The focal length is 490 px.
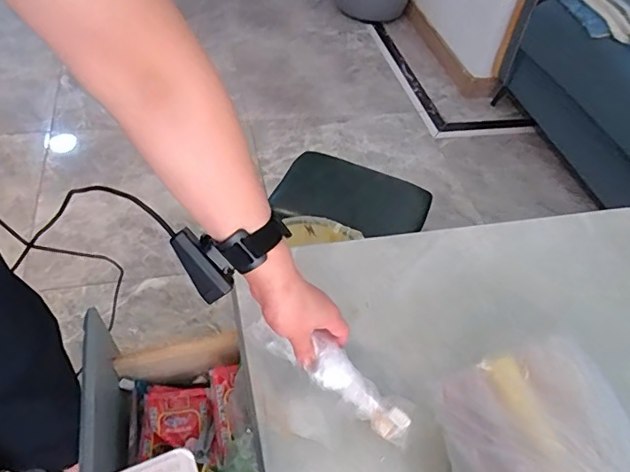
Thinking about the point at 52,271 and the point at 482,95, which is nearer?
the point at 52,271

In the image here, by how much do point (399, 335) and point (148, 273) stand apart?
792mm

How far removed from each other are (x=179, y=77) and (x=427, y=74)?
1792 mm

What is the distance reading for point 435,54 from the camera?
1.968 meters

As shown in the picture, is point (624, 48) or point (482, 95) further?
point (482, 95)

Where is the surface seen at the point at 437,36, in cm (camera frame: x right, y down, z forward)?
(48.2, -78.7, 194.6)

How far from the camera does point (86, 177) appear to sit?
139.8 cm

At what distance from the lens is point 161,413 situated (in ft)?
2.150

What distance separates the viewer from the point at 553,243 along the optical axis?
707mm

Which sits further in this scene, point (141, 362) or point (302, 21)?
point (302, 21)

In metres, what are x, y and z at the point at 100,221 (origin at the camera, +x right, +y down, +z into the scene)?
(-0.554, -0.037, 1.274)

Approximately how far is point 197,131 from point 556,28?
140.4 centimetres

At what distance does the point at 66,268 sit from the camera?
1.171 m

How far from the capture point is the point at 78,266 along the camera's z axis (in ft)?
3.877

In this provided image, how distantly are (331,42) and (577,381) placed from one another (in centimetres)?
184.3

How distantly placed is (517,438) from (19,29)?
74.85 inches

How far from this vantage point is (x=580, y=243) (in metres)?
0.712

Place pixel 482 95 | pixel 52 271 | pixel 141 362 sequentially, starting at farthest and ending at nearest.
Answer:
pixel 482 95 → pixel 52 271 → pixel 141 362

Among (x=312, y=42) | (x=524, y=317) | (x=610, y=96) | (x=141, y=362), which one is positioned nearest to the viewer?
(x=524, y=317)

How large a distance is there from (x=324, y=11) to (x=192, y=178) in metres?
2.014

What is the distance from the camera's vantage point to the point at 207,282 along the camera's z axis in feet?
1.445

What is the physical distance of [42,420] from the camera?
0.651 metres

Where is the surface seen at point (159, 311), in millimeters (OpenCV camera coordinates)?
(-353, 171, 1121)
